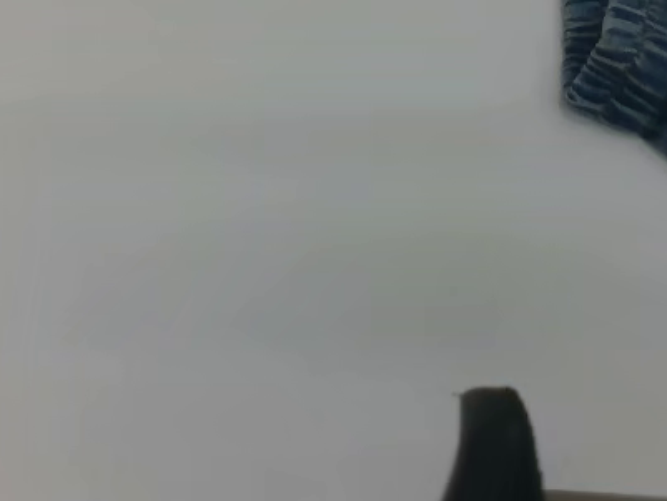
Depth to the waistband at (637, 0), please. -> 46.8 centimeters
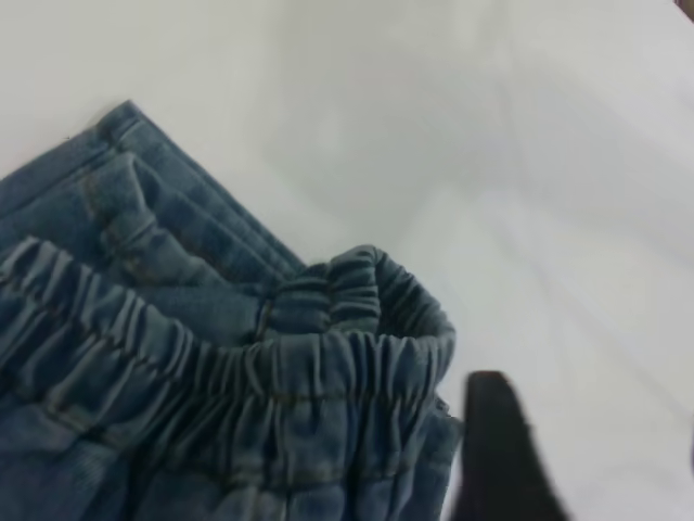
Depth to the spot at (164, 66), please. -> 27.0 centimeters
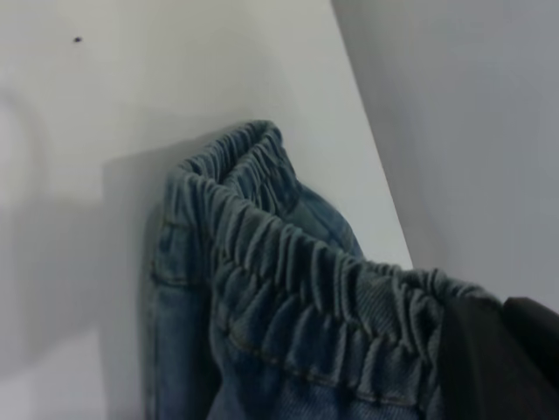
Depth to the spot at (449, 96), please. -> 40.0 centimeters
